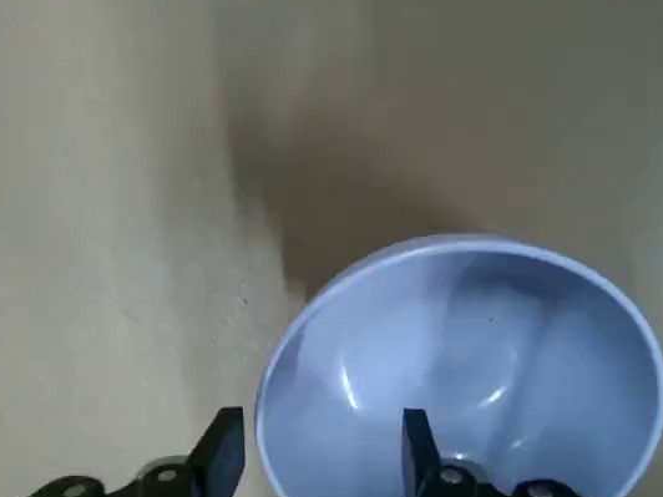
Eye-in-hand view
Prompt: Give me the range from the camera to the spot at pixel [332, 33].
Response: 17.1 cm

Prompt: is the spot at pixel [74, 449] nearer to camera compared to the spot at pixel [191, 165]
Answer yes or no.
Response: No

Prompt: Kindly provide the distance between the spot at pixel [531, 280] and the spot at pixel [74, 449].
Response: 22.4 cm

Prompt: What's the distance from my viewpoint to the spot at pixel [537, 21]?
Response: 16.8 cm

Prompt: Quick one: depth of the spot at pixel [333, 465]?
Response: 19.1 cm

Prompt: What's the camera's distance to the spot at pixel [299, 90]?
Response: 17.7 cm

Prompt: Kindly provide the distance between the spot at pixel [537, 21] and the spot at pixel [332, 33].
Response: 7.1 cm

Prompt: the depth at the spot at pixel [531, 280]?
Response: 17.3 cm

